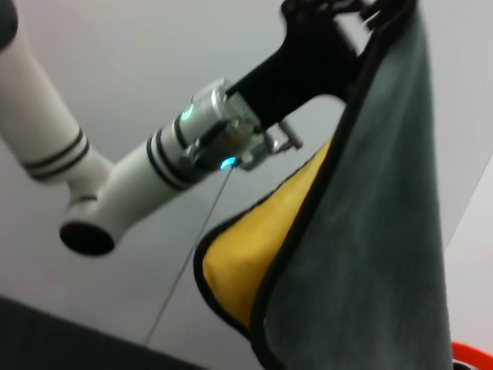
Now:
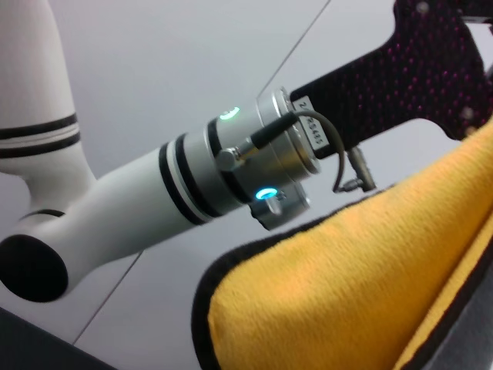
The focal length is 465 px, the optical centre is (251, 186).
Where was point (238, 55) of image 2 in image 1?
[241, 70]
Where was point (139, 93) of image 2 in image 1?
[161, 122]
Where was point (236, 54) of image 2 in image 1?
[239, 70]
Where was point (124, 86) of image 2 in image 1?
[147, 119]
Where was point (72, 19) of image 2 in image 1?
[93, 71]
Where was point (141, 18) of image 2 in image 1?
[151, 58]
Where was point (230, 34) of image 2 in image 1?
[230, 53]
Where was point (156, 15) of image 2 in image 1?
[163, 52]
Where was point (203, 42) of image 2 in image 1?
[208, 66]
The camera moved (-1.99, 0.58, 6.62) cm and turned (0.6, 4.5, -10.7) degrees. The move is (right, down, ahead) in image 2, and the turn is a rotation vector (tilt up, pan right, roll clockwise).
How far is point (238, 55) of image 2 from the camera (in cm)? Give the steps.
In image 1: (241, 70)
Lens distortion: small
Corrected for the turn = (241, 70) rotated by (-0.6, -4.5, 10.7) degrees = (226, 72)
Disparity in y = 72 − 55 = 17 px
Pixels from centre = 72 − 186 = -114 px
Depth = (focal length × move down − pixels from centre × move ahead) ÷ disparity = (465 × 0.58 − (-114) × 6.62) ÷ 17 = (269.7 − (-754.68)) ÷ 17 = 1024.38 ÷ 17 = 60.3 cm
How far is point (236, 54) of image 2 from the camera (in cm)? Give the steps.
In image 1: (239, 70)
Lens distortion: small
Corrected for the turn = (239, 70) rotated by (-0.6, -4.5, 10.7) degrees = (224, 71)
Disparity in y = 71 − 54 = 17 px
Pixels from centre = 71 − 186 = -115 px
Depth = (focal length × move down − pixels from centre × move ahead) ÷ disparity = (465 × 0.58 − (-115) × 6.62) ÷ 17 = (269.7 − (-761.3)) ÷ 17 = 1031 ÷ 17 = 60.6 cm
